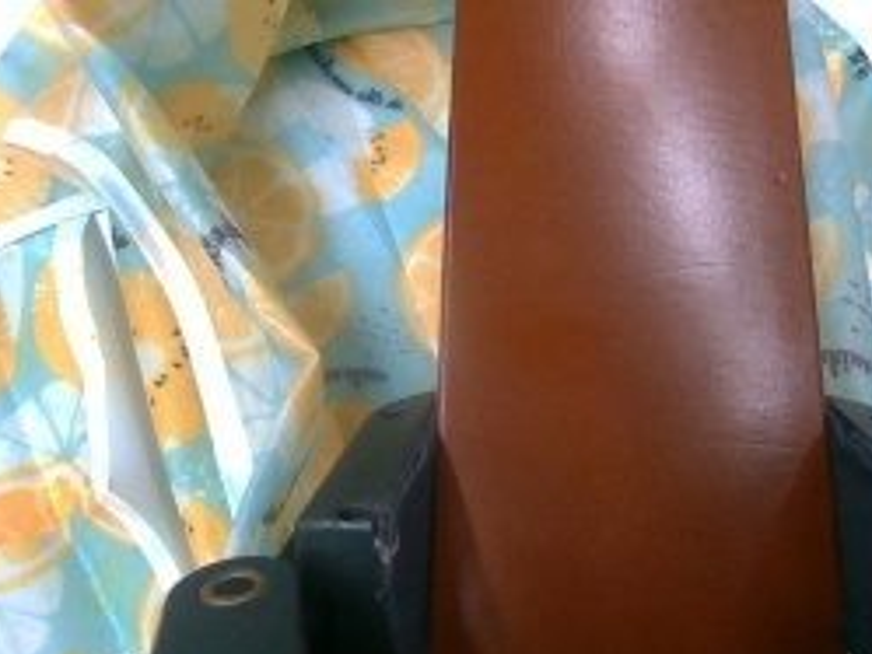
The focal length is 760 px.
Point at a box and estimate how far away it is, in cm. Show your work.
Pixel: (635, 403)
Endpoints: (439, 419), (824, 419)
Span in pixels = 824 − 439 = 385 px
True span ≈ 4.3 cm
Distance = focal length × true span ÷ span in pixels = 760 × 4.3 ÷ 385 = 8.5 cm
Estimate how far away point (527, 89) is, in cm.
9.6
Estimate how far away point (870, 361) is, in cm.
15.0
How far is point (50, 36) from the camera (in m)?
0.210
